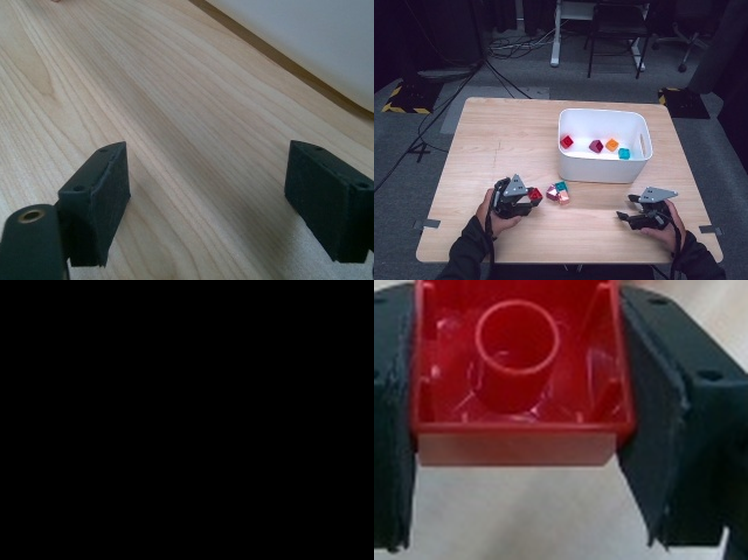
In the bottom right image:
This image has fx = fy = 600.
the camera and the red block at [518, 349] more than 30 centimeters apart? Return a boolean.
false
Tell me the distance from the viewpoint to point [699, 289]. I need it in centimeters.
18.0 centimeters, roughly.
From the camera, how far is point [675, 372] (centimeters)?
That's 8.6 centimeters.
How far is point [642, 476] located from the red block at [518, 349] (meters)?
Estimated: 0.032 meters.
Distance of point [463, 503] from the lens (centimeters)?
It's about 14.4 centimeters away.
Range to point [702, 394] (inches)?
Close to 3.2 inches.
